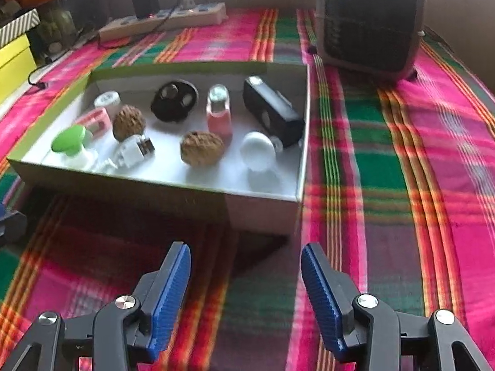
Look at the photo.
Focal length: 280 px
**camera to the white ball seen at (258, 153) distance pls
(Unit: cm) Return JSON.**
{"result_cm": 17.6}

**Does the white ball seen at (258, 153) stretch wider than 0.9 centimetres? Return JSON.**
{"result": true}

